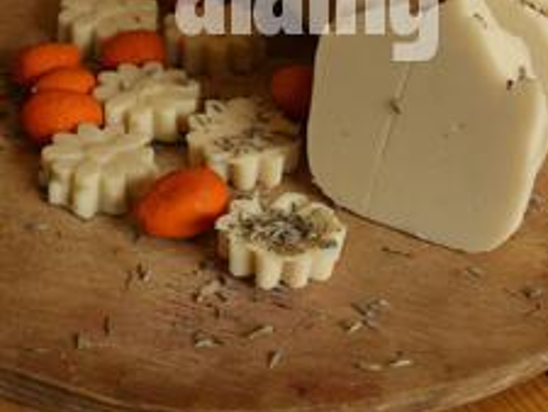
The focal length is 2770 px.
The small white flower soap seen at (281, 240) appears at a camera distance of 81.8 cm.
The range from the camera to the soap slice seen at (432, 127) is 81.7 cm.
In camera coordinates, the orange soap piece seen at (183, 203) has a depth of 82.6 cm.
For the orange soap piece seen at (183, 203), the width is 2.1 cm.
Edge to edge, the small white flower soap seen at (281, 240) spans 3.7 cm.
